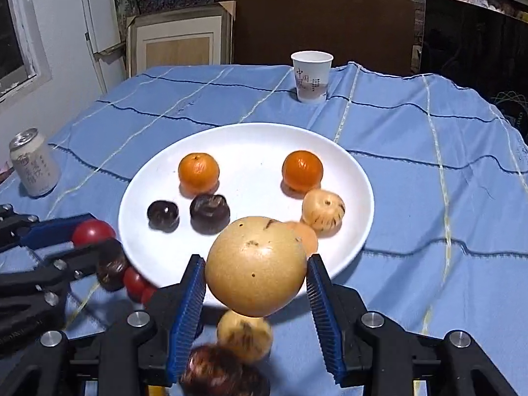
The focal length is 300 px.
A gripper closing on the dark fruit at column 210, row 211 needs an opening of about 3.9cm.
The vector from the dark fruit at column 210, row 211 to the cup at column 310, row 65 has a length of 31.9cm.
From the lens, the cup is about 46.9cm away.
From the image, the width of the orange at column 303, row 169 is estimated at 4.2cm.
